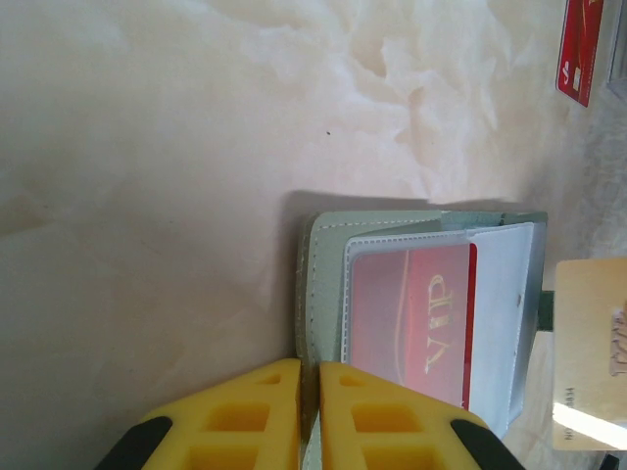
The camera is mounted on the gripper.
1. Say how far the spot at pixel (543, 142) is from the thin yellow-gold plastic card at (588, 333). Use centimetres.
~8.9 cm
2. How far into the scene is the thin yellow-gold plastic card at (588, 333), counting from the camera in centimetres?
~15.9 cm
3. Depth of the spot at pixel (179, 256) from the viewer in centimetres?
~7.2 cm
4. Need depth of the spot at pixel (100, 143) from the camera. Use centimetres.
~6.1 cm
